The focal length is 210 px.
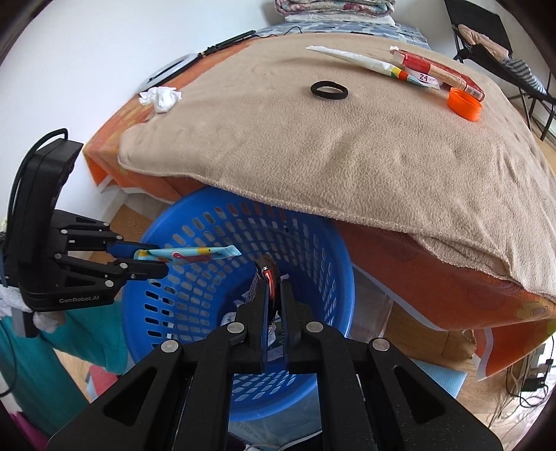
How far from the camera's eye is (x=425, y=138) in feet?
0.46

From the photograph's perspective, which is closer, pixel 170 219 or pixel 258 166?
pixel 258 166

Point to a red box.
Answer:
(438, 73)

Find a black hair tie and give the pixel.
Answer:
(329, 91)

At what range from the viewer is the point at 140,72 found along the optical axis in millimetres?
549

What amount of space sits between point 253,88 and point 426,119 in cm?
21.0

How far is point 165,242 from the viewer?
257mm

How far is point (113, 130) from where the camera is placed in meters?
0.40

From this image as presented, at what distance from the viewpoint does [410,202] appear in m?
0.12

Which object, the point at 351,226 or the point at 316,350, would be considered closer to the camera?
the point at 316,350

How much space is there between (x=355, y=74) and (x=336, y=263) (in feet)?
0.80

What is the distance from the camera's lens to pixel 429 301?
190 millimetres

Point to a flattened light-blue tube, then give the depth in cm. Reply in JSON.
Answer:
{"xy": [195, 253], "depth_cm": 17.6}

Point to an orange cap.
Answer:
[464,104]

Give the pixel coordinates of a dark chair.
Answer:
(489, 20)

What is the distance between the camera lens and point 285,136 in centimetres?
17.2

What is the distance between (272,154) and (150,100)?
27.3cm

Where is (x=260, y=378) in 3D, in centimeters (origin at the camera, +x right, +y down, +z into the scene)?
(-1.8, 20.9, 24.9)

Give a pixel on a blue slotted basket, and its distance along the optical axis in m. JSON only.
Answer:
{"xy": [167, 222], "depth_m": 0.247}

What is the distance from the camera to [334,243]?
176 mm

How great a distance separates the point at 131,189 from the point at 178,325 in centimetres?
45.4

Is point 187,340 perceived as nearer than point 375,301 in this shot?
Yes

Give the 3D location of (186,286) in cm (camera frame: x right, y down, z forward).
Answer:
(-13.5, 8.7, 30.6)
